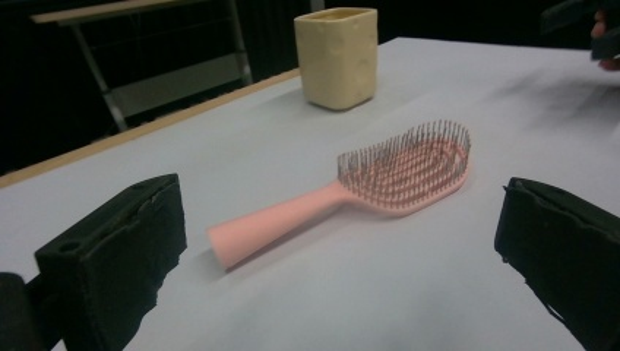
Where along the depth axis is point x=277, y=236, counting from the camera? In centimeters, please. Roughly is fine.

23 cm

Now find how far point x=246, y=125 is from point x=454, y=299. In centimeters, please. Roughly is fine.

32 cm

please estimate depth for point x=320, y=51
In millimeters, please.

382 mm

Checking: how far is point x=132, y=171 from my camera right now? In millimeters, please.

347 mm

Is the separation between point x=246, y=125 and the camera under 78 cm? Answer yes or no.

yes

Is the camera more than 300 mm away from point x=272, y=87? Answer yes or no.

yes

